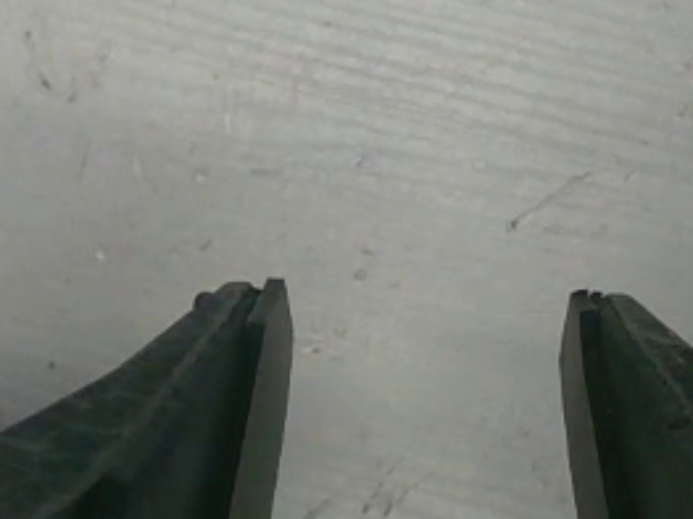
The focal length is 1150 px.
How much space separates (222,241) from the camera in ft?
0.876

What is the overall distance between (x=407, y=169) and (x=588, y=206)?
0.041 meters

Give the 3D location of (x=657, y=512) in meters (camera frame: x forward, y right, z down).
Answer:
(0.103, 0.028, 0.023)

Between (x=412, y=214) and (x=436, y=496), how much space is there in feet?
0.205

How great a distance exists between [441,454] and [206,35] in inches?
4.31

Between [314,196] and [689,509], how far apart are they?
0.178m

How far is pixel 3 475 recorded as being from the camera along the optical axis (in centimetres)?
9.1

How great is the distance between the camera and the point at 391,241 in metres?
0.258

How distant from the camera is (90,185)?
274mm

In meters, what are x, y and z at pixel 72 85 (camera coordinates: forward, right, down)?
(0.275, -0.064, -0.042)

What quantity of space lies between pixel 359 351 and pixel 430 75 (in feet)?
0.210

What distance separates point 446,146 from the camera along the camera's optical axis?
0.834 ft

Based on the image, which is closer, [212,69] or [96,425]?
[96,425]

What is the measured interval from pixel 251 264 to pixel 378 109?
1.80 inches

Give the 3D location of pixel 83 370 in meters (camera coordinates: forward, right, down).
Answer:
(0.276, -0.061, 0.025)

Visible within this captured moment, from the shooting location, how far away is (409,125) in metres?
0.256

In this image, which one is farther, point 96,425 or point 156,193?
point 156,193

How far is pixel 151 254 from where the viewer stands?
10.68 inches

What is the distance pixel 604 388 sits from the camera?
13.1 centimetres

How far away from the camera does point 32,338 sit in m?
0.279
